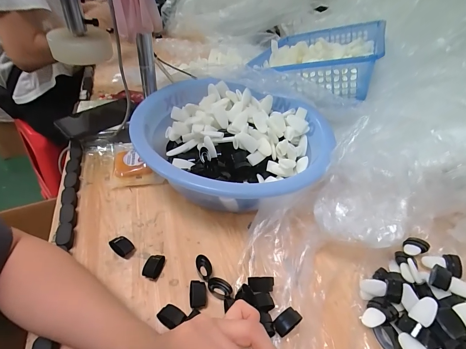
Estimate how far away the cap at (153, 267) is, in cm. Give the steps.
Endpoints: (161, 255), (150, 279)
Physical span ~ 3.7 cm
Span in pixels = sqrt((161 - 150)**2 + (279 - 255)**2) = 26 px
Focal length ~ 260 px
Depth = focal length * physical span / span in pixels = 260 * 3.7 / 26 = 37.0 cm
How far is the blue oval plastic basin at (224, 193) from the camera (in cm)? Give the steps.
Endpoints: (130, 121), (325, 171)
Physical span ~ 37.7 cm
Span in pixels = sqrt((325 - 130)**2 + (171 - 121)**2) = 201 px
Depth = focal length * physical span / span in pixels = 260 * 37.7 / 201 = 48.8 cm
